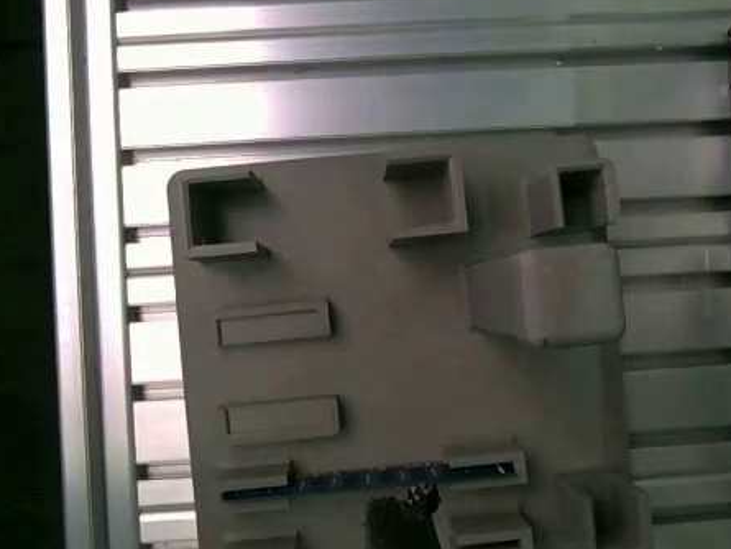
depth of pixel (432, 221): 0.323 meters.
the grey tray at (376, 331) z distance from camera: 0.322 meters.
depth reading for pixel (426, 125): 0.334 meters.
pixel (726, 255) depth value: 0.337 meters.
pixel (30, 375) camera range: 1.135 meters.
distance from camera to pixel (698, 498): 0.332 meters.
